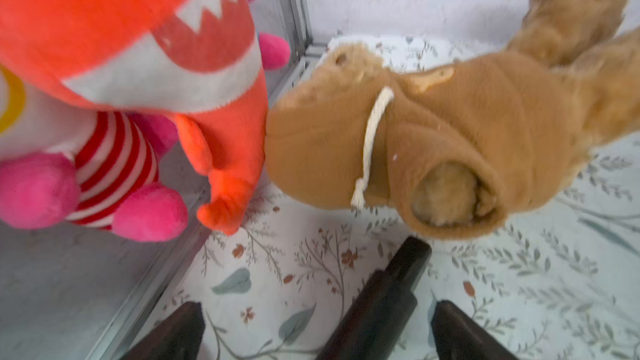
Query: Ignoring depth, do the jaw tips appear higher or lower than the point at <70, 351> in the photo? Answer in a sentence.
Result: In the photo, the jaw tips appear higher than the point at <70, 351>.
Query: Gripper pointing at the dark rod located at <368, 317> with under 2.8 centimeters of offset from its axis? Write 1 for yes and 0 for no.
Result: 0
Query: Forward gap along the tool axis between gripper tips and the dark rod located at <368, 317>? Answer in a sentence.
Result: The remaining forward travel before the fingers are even with the dark rod located at <368, 317> is 2.4 centimeters.
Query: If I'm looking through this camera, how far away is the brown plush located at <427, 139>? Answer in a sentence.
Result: Seen from the camera, the brown plush located at <427, 139> lies at a depth of 10.6 centimeters.
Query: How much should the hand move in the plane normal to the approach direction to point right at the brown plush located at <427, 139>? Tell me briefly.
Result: Shift 4.3 centimeters right and 5.3 centimeters up.
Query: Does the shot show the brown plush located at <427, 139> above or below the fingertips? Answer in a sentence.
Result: In the shot, the brown plush located at <427, 139> is above the fingertips.
